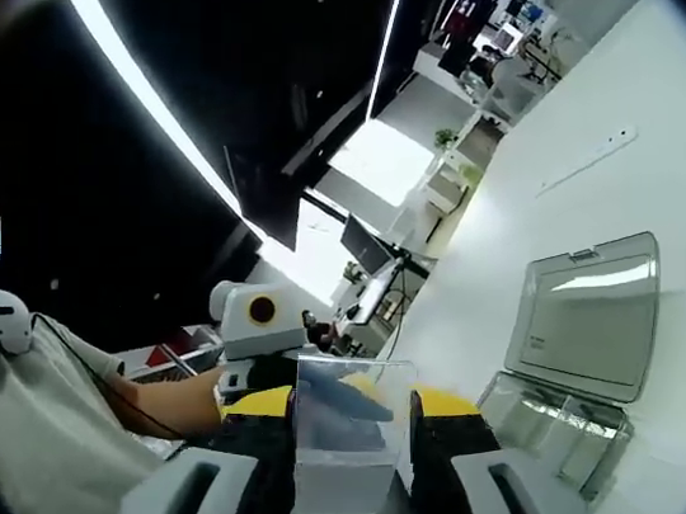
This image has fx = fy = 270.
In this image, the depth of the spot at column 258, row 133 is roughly 2724 mm.
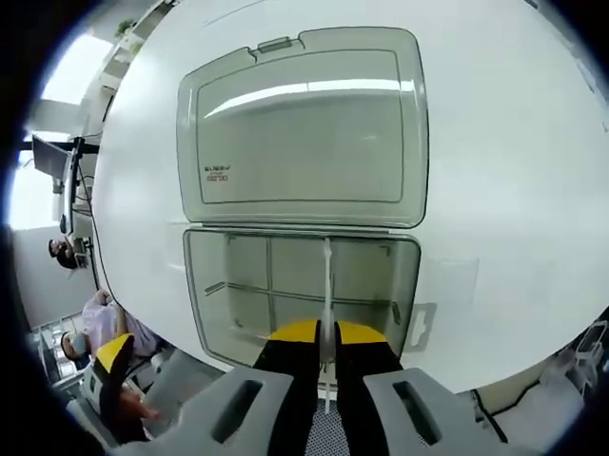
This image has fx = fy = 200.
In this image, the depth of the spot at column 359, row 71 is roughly 83 mm.
